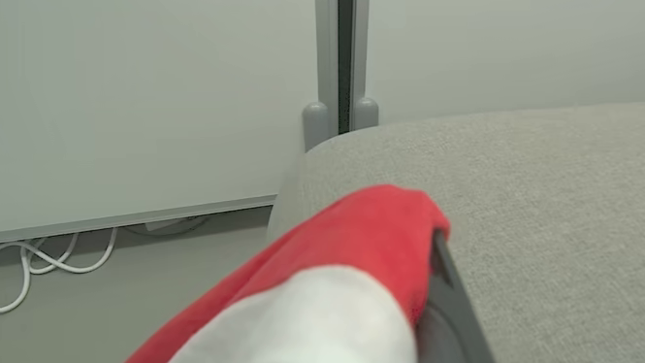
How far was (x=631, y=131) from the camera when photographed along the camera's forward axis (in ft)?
1.281

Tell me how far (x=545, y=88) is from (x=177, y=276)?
0.691 metres

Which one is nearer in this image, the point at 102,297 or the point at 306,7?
the point at 306,7

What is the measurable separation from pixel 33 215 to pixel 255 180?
1.049ft

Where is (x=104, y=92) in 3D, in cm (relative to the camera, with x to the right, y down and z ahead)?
(-28.4, -11.7, 67.8)

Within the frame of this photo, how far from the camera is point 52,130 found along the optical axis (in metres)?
0.695

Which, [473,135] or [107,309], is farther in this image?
[107,309]

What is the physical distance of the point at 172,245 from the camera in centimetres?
84.8

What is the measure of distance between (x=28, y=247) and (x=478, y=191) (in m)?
0.777

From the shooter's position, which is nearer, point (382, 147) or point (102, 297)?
point (382, 147)

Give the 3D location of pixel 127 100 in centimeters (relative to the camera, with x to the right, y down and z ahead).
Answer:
(-25.8, -10.9, 68.9)

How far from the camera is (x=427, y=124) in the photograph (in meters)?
0.441

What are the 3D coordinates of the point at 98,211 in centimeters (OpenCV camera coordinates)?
(-33.4, 4.5, 77.8)

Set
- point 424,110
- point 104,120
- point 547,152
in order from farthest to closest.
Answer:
1. point 424,110
2. point 104,120
3. point 547,152

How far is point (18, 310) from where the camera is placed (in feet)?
2.441

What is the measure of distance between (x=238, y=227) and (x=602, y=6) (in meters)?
0.728

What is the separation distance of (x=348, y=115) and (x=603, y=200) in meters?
0.508

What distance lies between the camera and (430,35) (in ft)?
2.314

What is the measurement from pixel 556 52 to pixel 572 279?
2.065 feet

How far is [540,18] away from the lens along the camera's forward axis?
714 millimetres

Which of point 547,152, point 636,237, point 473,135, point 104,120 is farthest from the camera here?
point 104,120

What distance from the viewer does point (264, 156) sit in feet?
2.540

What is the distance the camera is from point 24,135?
27.24 inches
